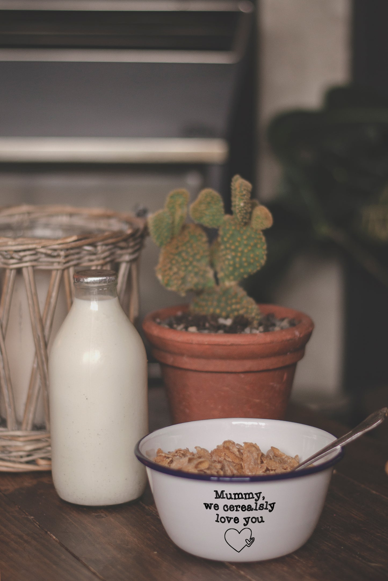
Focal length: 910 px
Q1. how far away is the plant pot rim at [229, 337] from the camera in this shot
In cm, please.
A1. 73.7 cm

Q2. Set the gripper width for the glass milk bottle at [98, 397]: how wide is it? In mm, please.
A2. 74 mm

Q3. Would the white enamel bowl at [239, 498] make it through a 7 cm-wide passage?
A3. No

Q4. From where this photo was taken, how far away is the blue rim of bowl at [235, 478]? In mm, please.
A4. 607 mm

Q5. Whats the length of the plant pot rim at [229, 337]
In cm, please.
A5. 14.0 cm

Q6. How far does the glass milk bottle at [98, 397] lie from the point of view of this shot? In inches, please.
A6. 27.3 in

